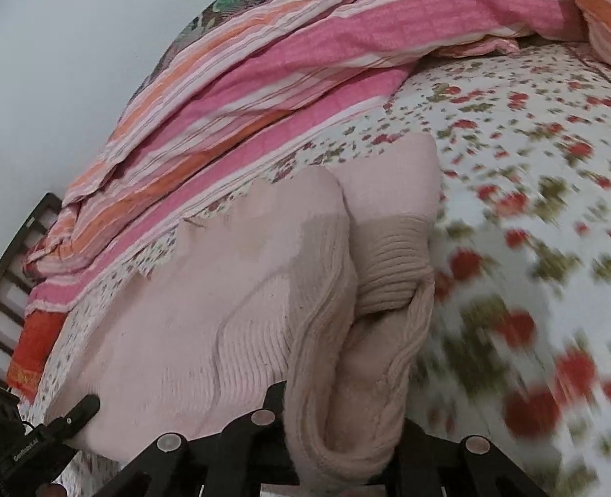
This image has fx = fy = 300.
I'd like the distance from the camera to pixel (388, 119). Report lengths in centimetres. Its depth is about 30.1 cm.
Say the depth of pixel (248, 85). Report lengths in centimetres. Its depth is about 38.6 cm.
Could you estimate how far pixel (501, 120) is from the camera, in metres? Around 0.198 m.
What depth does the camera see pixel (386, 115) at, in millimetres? It's about 310 mm away.
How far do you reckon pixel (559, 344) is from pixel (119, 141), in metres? Close to 0.649 m.
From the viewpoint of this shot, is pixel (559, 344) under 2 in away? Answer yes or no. no
